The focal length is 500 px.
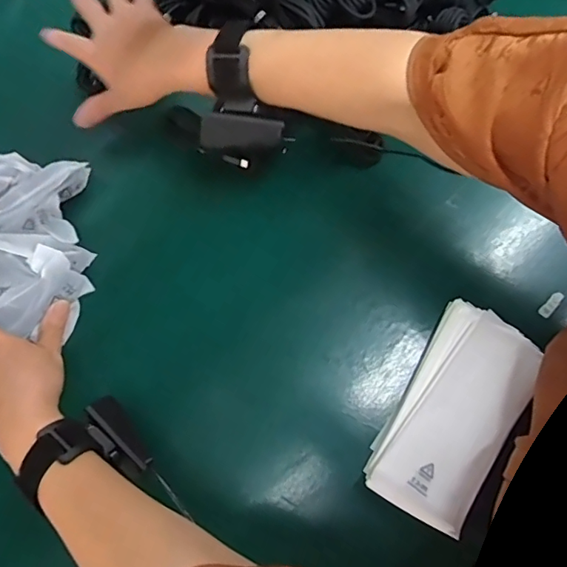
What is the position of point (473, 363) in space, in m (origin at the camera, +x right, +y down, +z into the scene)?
(0.168, 0.071, 0.448)

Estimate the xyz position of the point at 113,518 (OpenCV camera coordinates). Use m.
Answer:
(-0.108, 0.149, 0.320)

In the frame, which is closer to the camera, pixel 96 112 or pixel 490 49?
pixel 490 49

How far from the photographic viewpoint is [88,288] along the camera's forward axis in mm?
476

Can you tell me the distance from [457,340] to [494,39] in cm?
24.9

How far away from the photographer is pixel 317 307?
65.5cm

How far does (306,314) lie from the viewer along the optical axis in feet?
2.150

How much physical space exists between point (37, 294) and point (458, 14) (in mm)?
467

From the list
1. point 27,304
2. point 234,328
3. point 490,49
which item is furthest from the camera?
point 234,328

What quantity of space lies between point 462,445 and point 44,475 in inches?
12.80

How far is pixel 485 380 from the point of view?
44.4 centimetres

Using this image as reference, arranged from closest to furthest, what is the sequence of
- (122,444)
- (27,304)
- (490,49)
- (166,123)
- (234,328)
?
(490,49) → (122,444) → (27,304) → (166,123) → (234,328)

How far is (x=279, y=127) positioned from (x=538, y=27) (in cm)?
19.9

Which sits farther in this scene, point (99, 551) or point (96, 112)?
point (96, 112)

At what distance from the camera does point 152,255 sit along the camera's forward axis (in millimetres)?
575

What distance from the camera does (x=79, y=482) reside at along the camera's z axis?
333 millimetres

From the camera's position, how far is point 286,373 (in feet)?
2.131

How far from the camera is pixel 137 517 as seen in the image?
32.6 cm

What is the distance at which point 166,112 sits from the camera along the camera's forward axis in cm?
51.6

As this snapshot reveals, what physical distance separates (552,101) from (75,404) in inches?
17.75

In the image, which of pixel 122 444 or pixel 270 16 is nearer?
pixel 122 444

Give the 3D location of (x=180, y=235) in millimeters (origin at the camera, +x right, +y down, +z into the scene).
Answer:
(-121, -56, 593)

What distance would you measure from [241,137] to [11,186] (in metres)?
0.230
